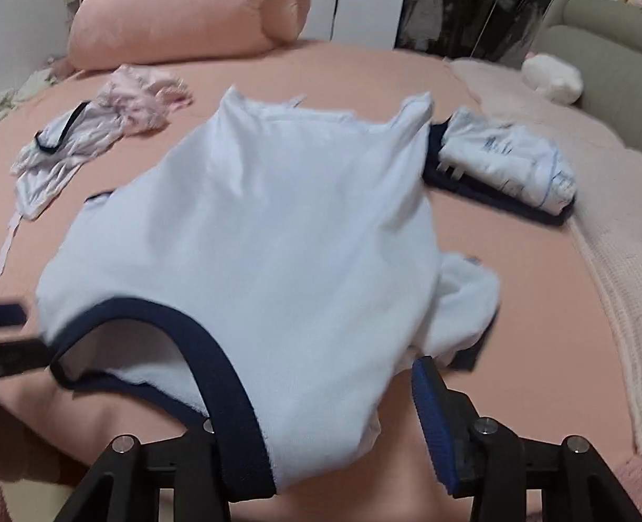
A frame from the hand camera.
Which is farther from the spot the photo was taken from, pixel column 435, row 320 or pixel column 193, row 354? pixel column 435, row 320
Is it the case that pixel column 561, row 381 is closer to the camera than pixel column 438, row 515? no
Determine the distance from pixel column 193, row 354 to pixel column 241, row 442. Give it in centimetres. approx. 5.2 cm
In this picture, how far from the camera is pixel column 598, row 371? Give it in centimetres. approx. 19.4 cm
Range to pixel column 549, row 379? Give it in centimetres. approx. 19.5 cm
